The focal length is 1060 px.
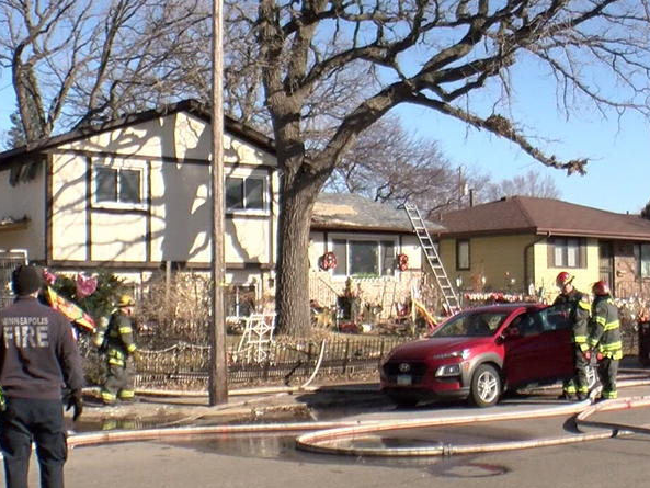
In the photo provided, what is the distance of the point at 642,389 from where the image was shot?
15806 millimetres

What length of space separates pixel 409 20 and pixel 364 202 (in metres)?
17.1

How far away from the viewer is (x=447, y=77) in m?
21.4

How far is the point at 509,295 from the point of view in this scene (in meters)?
28.2

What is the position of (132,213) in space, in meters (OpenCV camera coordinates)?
(-4.66, -0.74, 25.50)

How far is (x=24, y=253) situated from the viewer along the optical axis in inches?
894

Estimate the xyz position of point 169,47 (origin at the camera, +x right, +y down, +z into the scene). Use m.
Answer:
(-3.91, -4.92, 26.66)

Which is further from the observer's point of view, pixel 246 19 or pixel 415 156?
pixel 415 156

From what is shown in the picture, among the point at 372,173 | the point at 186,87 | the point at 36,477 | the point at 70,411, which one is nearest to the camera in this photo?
the point at 36,477

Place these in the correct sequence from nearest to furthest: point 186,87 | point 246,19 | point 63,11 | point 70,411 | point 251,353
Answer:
point 70,411 → point 251,353 → point 246,19 → point 186,87 → point 63,11

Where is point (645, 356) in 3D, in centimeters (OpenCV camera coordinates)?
(635, 225, 2128)

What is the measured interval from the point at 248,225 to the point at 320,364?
407 inches

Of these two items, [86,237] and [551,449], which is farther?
[86,237]

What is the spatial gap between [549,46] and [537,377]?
26.7 ft

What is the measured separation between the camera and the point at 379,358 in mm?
18644

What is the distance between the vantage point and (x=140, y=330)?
62.3 feet

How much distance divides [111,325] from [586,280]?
29308 millimetres

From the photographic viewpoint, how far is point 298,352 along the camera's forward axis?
1783 cm

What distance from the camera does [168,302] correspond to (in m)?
19.9

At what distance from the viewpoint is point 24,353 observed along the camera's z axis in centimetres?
672

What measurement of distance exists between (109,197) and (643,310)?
45.5 feet

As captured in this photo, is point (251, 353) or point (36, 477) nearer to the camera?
point (36, 477)

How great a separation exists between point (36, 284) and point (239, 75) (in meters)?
15.3
